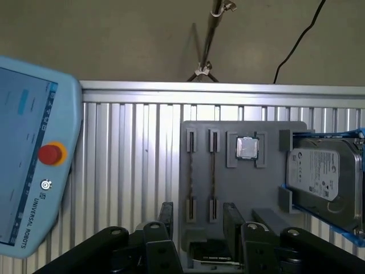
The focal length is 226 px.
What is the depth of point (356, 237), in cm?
22.7
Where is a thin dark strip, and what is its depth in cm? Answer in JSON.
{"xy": [191, 177], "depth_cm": 36.5}
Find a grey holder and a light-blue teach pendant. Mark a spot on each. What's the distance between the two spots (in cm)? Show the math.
Grey holder: at (200, 128), depth: about 36.5 cm
Light-blue teach pendant: at (29, 165), depth: about 34.4 cm
Offset across the image: about 27.1 cm
Depth offset = 36.5 - 34.4 = 2.1 cm
Total distance = sqrt(offset across the image^2 + depth offset^2) = sqrt(27.1^2 + 2.1^2) = 27.2 cm
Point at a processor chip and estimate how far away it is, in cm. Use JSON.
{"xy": [247, 147], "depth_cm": 35.5}
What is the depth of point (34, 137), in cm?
34.4
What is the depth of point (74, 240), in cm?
37.5
